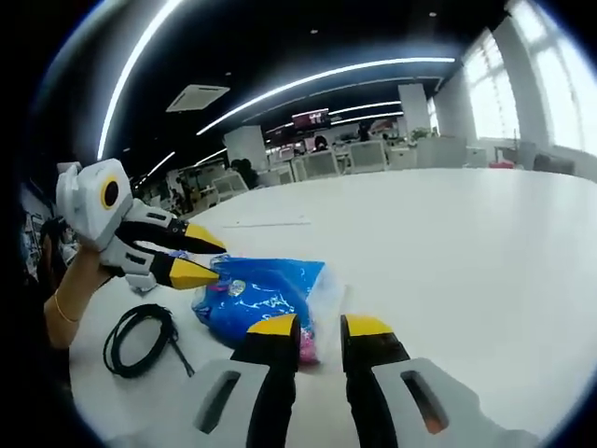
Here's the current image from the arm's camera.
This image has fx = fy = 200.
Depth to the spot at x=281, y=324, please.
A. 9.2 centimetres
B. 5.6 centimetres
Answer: A.
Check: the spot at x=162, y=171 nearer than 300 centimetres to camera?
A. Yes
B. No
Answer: B.
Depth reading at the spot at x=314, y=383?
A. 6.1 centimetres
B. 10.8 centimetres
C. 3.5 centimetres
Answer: B.
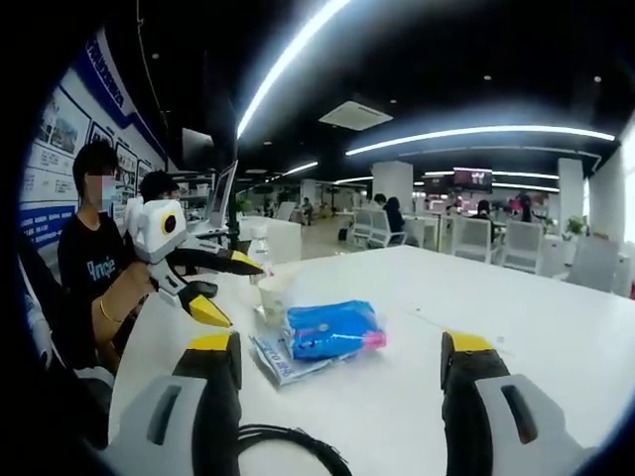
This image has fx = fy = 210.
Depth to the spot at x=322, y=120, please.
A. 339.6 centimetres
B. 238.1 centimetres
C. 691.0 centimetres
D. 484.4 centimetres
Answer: A.
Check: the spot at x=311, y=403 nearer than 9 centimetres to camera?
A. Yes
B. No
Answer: B.
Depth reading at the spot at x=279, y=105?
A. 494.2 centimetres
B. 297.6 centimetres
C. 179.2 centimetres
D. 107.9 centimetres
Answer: B.
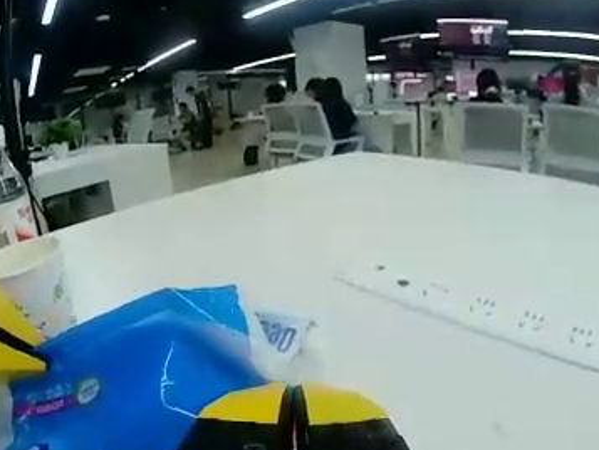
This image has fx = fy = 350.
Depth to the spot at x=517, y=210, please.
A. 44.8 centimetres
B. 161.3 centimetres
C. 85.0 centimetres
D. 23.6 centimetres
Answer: A.
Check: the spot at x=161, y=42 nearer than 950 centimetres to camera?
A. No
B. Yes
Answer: B.
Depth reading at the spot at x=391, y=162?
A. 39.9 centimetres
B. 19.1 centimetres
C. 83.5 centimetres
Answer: C.
